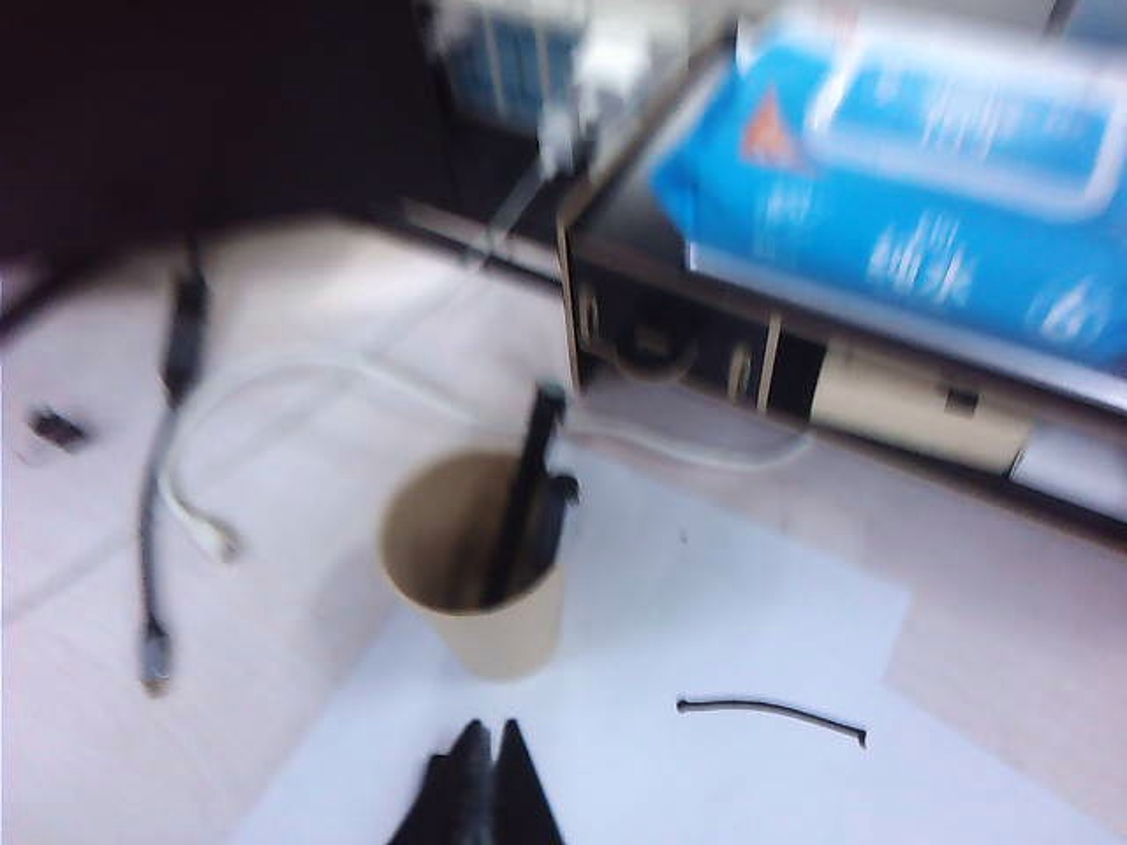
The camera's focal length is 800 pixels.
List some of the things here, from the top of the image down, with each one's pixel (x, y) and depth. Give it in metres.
- blue wet wipes pack: [985, 199], 0.291 m
- small black plastic part: [44, 423], 0.446 m
- brown paper cup: [439, 532], 0.348 m
- white charging cable: [215, 537], 0.412 m
- white charging cable: [219, 539], 0.411 m
- white paper sheet: [671, 594], 0.385 m

